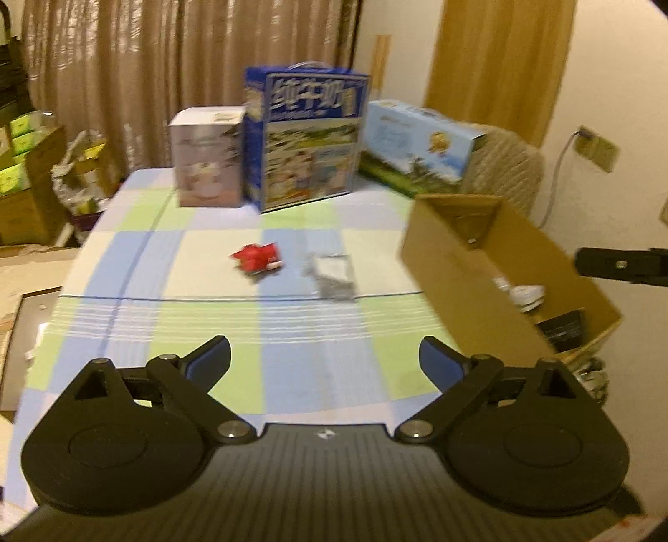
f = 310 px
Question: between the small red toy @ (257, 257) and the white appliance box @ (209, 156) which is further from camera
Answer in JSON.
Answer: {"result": "white appliance box"}

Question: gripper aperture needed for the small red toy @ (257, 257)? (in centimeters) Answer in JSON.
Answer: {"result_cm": 4.5}

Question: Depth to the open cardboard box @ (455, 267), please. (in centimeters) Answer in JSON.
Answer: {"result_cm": 39.2}

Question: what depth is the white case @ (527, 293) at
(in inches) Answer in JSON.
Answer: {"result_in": 16.9}

